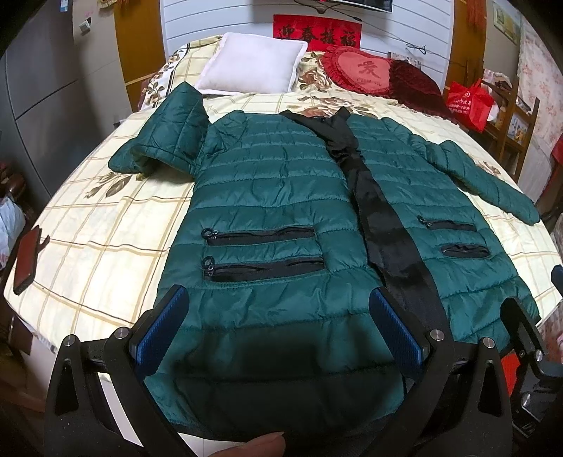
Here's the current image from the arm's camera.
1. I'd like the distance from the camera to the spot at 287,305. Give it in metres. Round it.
0.16 metres or so.
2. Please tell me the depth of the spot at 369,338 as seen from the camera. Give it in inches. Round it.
I'd estimate 5 inches.
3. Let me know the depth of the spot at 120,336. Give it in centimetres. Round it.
Roughly 6 centimetres from the viewpoint.
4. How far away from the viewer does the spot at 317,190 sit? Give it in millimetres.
Approximately 263 millimetres.
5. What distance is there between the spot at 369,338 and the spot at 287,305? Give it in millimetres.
~69 millimetres
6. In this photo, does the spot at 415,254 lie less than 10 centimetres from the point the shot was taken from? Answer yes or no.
no
